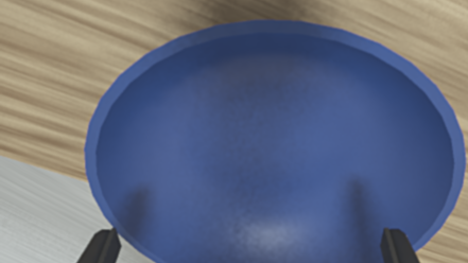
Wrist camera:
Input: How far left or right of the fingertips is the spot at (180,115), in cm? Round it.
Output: Close to 2 cm to the left.
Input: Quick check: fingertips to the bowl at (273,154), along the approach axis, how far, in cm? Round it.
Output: Around 4 cm forward.
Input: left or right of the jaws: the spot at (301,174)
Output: For the spot at (301,174), it's right.
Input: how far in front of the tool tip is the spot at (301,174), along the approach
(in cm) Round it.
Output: I'd say 4 cm.
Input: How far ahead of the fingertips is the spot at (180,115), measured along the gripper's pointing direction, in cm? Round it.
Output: About 4 cm, forward only.
